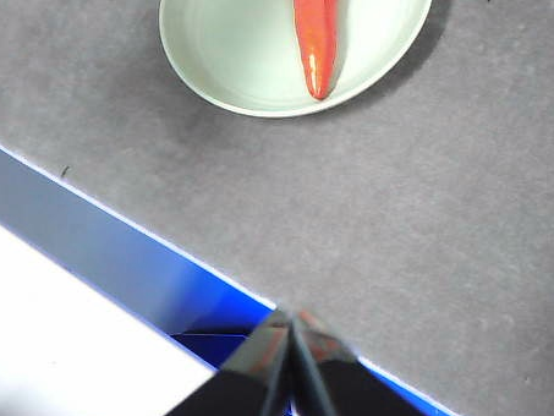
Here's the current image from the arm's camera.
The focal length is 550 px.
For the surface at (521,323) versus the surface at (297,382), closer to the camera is the surface at (297,382).
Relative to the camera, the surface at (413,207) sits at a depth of 0.342m.
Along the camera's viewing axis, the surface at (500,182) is 0.332m out.
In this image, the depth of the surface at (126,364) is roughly 0.359m.
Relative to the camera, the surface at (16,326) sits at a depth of 0.392m.
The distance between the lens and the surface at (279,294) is 0.347m.
